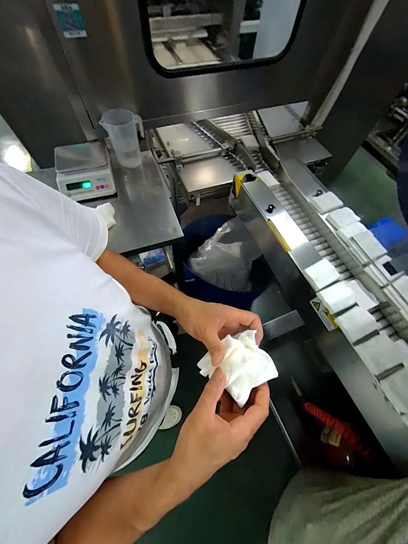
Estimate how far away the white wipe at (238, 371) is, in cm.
31.9
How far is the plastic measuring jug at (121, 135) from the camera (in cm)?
86.1
